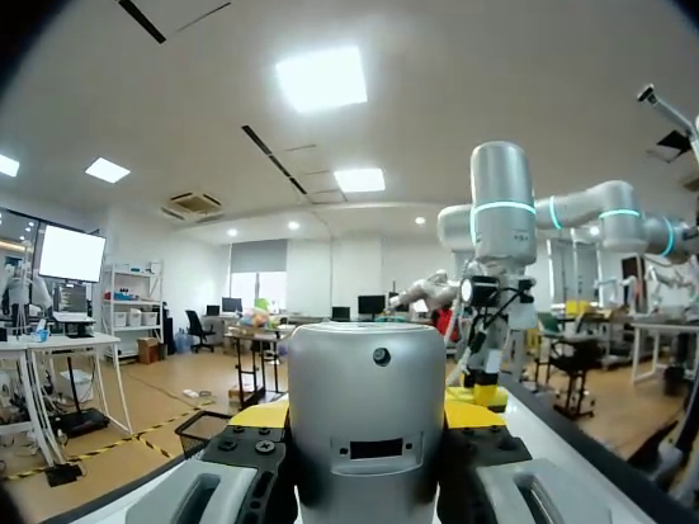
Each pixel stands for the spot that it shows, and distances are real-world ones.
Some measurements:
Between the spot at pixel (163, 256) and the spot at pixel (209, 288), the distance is 1.4 m.
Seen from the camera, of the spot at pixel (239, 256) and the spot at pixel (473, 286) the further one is the spot at pixel (239, 256).
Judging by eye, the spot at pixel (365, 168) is 3.2 m from the camera.
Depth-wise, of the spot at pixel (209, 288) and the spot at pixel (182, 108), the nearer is the spot at pixel (182, 108).
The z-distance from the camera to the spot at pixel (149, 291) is 4.0 m.
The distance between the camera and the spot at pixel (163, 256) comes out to 4.2 m.
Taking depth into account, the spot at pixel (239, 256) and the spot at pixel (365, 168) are 3.6 m apart.
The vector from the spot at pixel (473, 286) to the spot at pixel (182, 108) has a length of 2.6 m.
